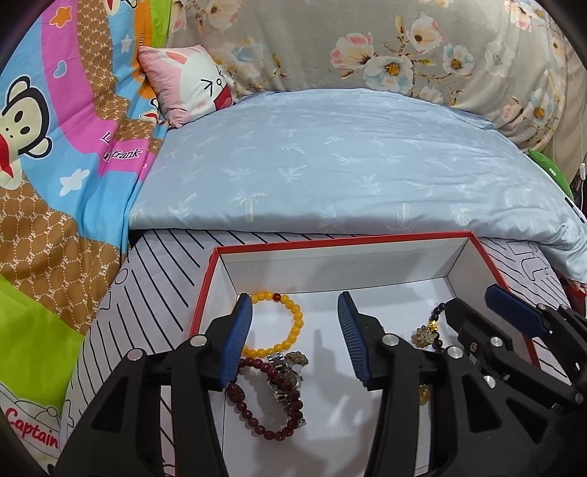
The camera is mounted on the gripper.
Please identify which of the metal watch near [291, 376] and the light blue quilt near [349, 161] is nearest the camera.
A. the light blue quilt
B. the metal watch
B. the metal watch
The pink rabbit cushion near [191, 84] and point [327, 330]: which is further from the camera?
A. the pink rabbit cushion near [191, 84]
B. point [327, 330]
A. the pink rabbit cushion near [191, 84]
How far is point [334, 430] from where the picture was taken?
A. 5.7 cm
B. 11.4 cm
B. 11.4 cm
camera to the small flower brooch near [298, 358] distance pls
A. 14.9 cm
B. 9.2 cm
A. 14.9 cm
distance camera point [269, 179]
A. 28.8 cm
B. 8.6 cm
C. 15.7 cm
A. 28.8 cm
